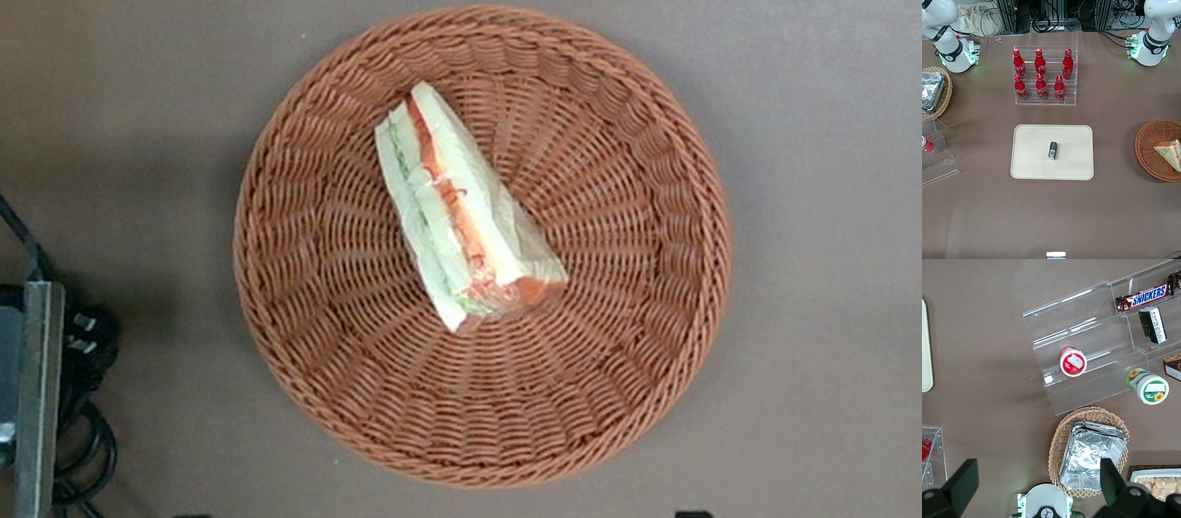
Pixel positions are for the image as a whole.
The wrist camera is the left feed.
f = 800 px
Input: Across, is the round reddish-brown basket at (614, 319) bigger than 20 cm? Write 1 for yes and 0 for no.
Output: 1
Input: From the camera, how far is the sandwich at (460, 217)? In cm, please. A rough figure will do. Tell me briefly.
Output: The sandwich at (460, 217) appears at a camera distance of 41 cm.
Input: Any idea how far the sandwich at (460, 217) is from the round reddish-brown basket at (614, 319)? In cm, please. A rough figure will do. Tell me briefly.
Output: The distance from the sandwich at (460, 217) to the round reddish-brown basket at (614, 319) is 15 cm.
